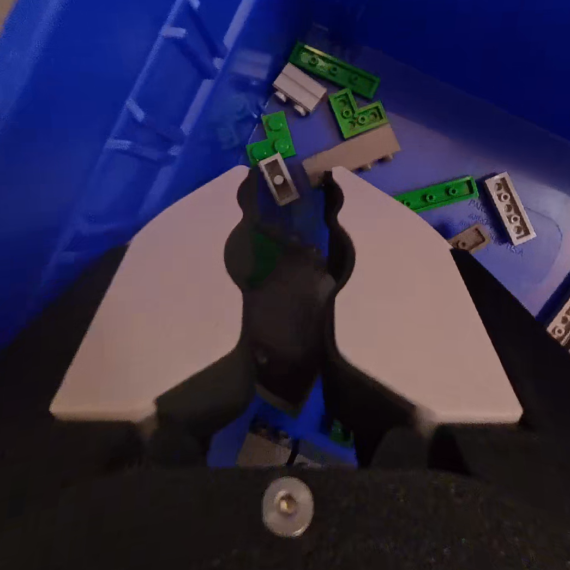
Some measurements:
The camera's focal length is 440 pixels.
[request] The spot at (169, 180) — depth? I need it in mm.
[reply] Approximately 106 millimeters.
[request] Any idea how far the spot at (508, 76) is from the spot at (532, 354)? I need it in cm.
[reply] Approximately 9.1 centimeters.
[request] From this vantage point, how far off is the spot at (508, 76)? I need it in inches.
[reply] Approximately 4.7 inches.
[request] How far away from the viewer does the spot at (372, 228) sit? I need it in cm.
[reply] Approximately 9.9 centimeters.
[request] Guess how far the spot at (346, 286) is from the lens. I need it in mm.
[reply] Approximately 85 millimeters.
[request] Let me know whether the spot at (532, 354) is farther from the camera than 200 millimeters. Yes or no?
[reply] No.
